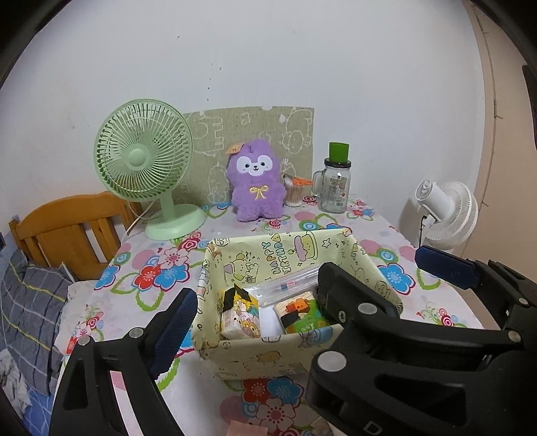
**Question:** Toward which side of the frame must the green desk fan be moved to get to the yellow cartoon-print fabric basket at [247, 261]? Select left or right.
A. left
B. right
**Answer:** B

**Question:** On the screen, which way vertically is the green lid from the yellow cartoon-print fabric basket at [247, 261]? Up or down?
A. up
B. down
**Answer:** A

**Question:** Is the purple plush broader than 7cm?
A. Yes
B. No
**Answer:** A

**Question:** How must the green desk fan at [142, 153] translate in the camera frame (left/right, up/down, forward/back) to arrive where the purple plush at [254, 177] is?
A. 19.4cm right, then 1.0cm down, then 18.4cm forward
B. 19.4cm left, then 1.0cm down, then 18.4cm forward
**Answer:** A

